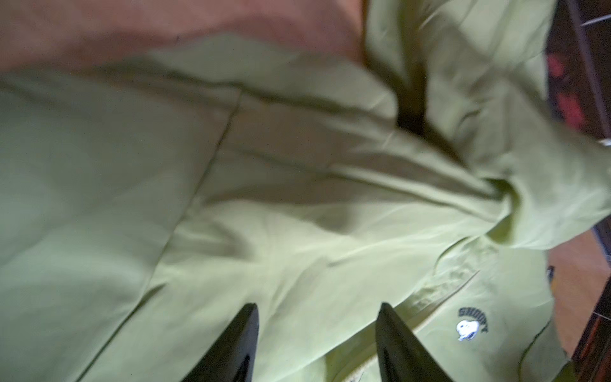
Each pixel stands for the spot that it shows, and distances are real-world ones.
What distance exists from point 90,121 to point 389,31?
17.4 cm

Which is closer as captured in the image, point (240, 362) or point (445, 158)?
point (240, 362)

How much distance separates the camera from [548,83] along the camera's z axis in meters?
0.262

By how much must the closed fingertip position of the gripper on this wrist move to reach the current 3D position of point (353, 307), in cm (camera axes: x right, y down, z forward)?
(2.6, 1.9, 4.7)

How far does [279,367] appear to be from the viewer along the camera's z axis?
136mm

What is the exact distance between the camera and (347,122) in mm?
101

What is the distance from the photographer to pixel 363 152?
102 millimetres

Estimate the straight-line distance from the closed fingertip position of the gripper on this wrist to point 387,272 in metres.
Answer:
0.067

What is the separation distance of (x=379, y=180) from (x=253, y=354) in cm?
8.5

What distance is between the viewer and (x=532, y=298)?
269mm

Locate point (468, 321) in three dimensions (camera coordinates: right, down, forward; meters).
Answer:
(0.178, 0.138, 0.249)

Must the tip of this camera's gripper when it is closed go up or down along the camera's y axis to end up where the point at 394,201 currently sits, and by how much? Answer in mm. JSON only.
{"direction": "up", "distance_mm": 48}

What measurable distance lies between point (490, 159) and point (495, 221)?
0.032 m

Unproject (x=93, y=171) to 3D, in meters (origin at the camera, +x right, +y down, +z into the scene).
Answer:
(-0.078, -0.008, 0.075)

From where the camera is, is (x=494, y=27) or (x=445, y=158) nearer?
(x=445, y=158)

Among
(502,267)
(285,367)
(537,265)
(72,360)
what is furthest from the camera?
(537,265)

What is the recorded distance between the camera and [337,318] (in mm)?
140

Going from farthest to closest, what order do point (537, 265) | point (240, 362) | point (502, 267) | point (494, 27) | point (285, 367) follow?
1. point (537, 265)
2. point (502, 267)
3. point (494, 27)
4. point (285, 367)
5. point (240, 362)

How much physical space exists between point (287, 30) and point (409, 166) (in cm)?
11.1

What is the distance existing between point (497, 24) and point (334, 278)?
0.688 ft

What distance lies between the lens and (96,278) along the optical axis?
0.087 metres

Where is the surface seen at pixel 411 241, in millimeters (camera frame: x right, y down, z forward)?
(56, 25, 124)

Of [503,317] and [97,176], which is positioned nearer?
[97,176]

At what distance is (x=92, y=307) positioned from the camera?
9.0 cm

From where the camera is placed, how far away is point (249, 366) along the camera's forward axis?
76mm

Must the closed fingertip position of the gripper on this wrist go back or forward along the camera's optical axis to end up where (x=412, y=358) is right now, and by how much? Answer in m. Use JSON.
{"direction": "back", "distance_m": 0.030}

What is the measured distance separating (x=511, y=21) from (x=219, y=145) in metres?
0.229
